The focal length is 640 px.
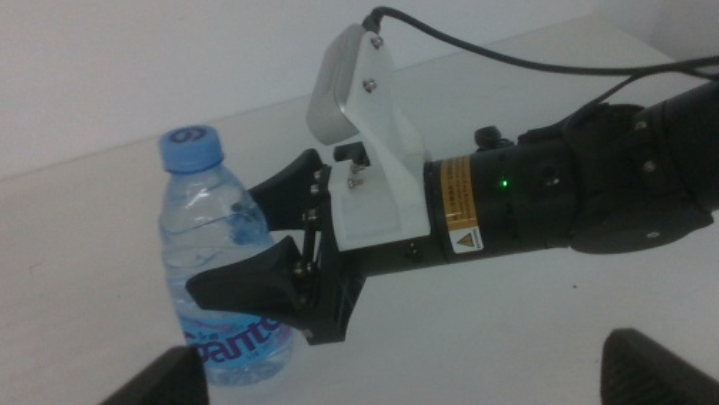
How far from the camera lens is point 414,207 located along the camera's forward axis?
0.298 metres

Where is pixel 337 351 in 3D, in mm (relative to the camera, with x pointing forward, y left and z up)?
(447, 15, -104)

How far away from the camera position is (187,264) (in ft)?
1.076

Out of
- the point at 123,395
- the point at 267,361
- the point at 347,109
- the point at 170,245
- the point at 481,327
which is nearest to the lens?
the point at 123,395

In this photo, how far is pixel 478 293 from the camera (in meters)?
0.485

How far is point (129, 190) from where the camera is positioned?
0.581 meters

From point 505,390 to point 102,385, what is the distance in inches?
10.44

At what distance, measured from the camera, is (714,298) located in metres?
0.474

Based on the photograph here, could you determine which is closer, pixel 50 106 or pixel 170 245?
pixel 170 245

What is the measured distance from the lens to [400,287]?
0.490 m

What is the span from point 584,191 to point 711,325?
0.248 metres

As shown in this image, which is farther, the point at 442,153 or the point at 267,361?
the point at 442,153

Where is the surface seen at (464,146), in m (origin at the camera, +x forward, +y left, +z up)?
(0.627, -0.102, 0.055)

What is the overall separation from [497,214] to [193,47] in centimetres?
39.2

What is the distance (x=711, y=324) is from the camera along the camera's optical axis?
17.97 inches

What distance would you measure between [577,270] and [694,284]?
89 mm

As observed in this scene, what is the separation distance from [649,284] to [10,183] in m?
0.546

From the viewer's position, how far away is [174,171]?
0.315m

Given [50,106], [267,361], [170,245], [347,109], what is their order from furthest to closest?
1. [50,106]
2. [267,361]
3. [170,245]
4. [347,109]

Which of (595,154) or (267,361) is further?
(267,361)

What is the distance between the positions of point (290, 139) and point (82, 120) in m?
0.182

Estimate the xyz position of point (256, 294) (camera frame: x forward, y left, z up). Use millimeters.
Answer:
(324, 51, -46)

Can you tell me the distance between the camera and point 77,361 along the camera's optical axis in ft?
1.469
